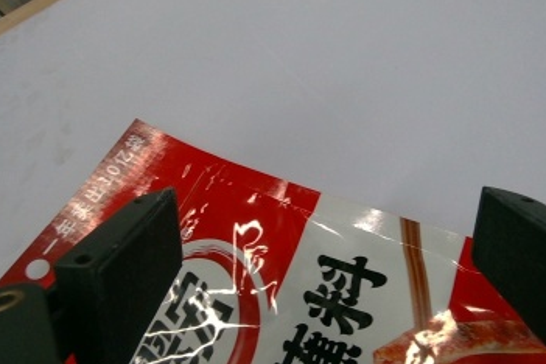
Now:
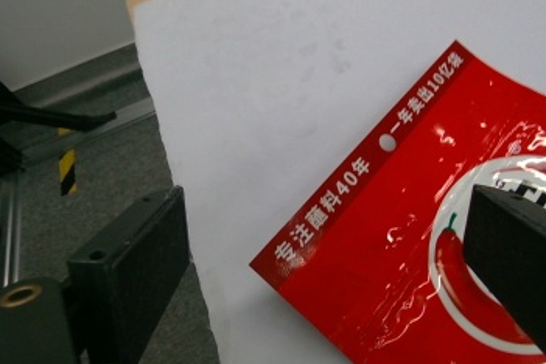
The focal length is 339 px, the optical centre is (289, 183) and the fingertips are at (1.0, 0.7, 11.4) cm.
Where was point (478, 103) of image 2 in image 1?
[159, 186]
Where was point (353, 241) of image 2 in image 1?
out of view
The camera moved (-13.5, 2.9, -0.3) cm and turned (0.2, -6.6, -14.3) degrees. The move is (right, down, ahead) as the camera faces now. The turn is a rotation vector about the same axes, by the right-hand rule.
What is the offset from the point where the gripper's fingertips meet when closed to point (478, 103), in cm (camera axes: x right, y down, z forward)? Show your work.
Match in image 1: (159, 186)
Lens distortion: small
Corrected for the turn = (159, 186) rotated by (-0.2, 6.6, 14.3) degrees = (205, 161)
Shift in x = 205 - 478 = -273 px
Pixels from centre = 205 - 289 = -84 px
Depth = (focal length × move right - pixels from centre × move ahead) / shift = (339 × (-13.5) - (-84) × (-0.3)) / (-273) = (-4576.5 - 25.2) / (-273) = -4601.7 / (-273) = 16.9 cm
Right of the camera = (x - centre x) × depth / focal length = (478 - 289) × 16.9 / 339 = 9.4 cm
Down from the camera = (y - centre y) × depth / focal length = (103 - 183) × 16.9 / 339 = -4.0 cm
From the fingertips = (right, down, depth) - fingertips = (9.4, -4.0, 16.9) - (1.0, 0.7, 11.4) = (8.4, -4.7, 5.5) cm
If I closed now, would that point be between the fingertips? no
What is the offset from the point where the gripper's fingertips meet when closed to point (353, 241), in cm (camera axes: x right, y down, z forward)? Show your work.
Match in image 1: out of view, so can't triangulate
Depth ≈ 13.7 cm
Right of the camera = (x - centre x) × depth / focal length = (353 - 289) × 13.7 / 339 = 2.6 cm
Down from the camera = (y - centre y) × depth / focal length = (241 - 183) × 13.7 / 339 = 2.3 cm
From the fingertips = (right, down, depth) - fingertips = (2.6, 2.3, 13.7) - (1.0, 0.7, 11.4) = (1.6, 1.6, 2.3) cm
If I closed now, would that point be between the fingertips? no
